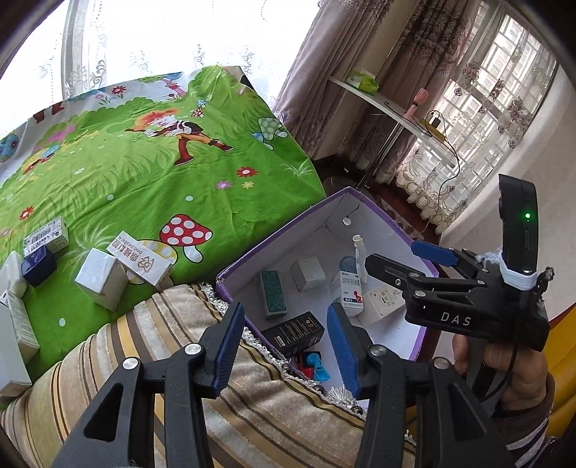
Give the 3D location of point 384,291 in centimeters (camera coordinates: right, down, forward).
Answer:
(17.7, 7.4, 35.9)

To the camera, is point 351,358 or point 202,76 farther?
point 202,76

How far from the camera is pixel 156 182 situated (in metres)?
0.274

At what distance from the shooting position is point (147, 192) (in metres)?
0.261

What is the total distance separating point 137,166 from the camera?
281mm

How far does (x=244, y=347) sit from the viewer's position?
159mm

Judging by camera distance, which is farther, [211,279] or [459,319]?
[211,279]

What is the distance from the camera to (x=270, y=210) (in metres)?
0.305

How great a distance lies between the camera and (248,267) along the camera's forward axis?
27.6 centimetres

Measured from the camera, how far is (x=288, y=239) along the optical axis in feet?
1.087

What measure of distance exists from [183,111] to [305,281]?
1.566 ft

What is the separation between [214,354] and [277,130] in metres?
0.415

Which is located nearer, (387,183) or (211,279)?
(211,279)

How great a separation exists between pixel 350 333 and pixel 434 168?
1691mm

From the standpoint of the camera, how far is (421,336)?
256 millimetres

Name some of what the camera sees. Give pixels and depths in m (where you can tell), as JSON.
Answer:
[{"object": "black box", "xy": [293, 333]}, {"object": "teal box", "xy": [274, 293], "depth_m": 0.323}, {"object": "green bedsheet", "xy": [144, 180], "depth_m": 0.270}, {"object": "striped cushion", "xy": [144, 324], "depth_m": 0.139}]

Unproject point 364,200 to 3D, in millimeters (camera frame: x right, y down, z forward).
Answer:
(150, -90, 388)
